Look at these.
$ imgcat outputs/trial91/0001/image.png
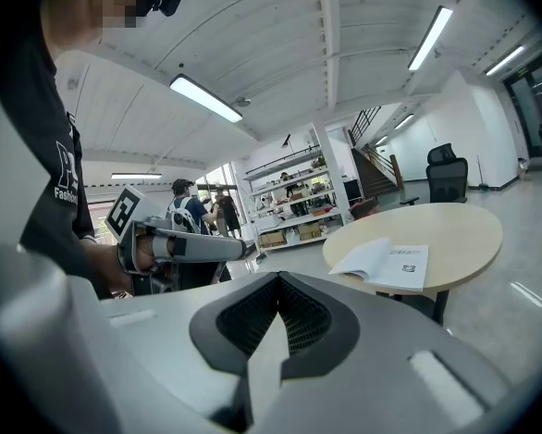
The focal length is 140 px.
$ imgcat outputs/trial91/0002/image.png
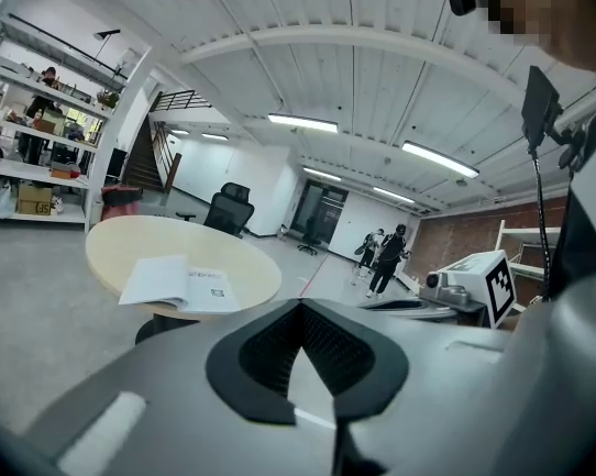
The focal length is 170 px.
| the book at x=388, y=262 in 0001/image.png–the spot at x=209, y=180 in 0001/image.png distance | 23 feet |
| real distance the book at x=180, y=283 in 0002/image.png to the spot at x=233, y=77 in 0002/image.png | 11 feet |
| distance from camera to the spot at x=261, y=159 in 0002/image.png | 15 feet |
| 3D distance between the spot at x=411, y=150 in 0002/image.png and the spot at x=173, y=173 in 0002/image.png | 19 feet |
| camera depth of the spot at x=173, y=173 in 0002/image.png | 13 feet |
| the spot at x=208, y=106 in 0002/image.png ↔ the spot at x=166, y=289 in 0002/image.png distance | 19 feet |
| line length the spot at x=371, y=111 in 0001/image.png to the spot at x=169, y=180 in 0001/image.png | 26 feet |
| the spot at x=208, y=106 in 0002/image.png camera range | 12 feet |
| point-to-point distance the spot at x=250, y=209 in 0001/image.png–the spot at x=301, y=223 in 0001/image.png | 4 feet |
